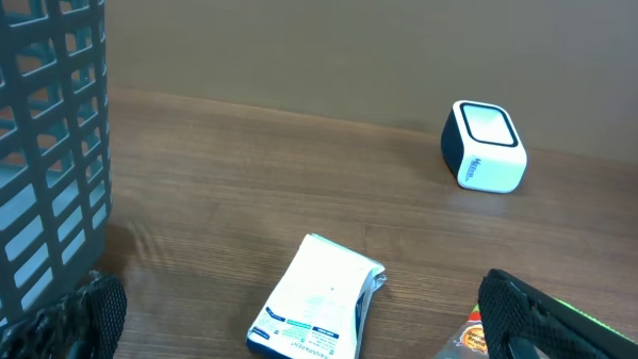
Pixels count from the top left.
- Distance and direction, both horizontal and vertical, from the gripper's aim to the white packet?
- The alignment correction needed for the white packet in the gripper's frame is 0.4 cm right and 13.9 cm down.
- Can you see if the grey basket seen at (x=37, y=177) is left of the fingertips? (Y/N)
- Y
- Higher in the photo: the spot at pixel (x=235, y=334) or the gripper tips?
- The gripper tips are higher in the photo.
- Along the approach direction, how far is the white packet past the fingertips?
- The approach-axis offset between the TCP and the white packet is 10.5 cm.
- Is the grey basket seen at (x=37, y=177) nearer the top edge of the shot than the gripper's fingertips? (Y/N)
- Y.
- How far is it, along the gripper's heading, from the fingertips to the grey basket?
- The along-axis distance from the fingertips to the grey basket works out to 9.6 cm.
